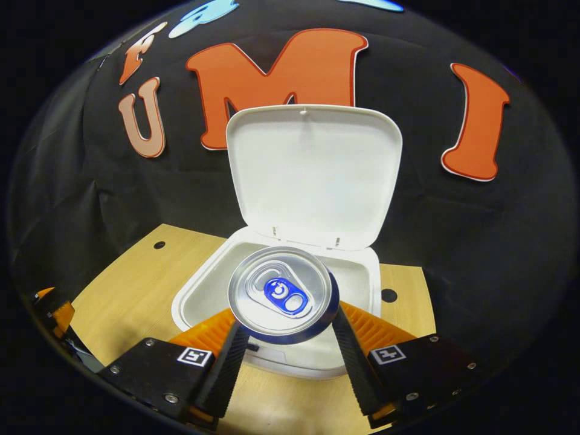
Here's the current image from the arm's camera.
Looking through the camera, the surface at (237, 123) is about 18.5 centimeters away.
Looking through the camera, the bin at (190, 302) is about 15.7 centimeters away.
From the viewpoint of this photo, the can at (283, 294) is 10.2 centimeters away.
